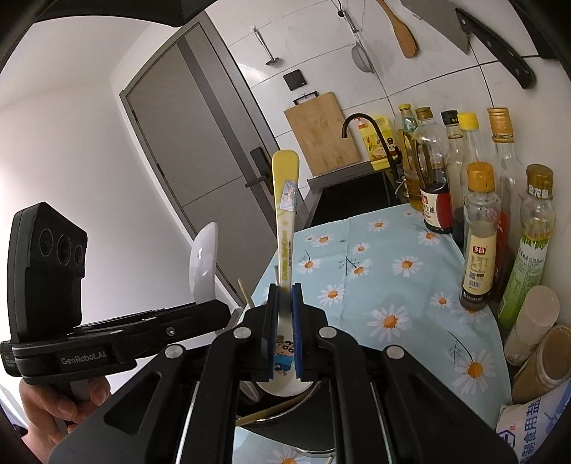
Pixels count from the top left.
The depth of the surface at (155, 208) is 139.6 cm.
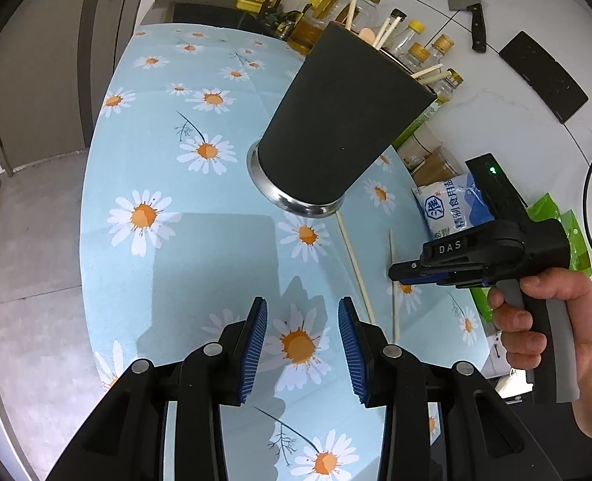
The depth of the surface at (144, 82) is 23.8 cm.
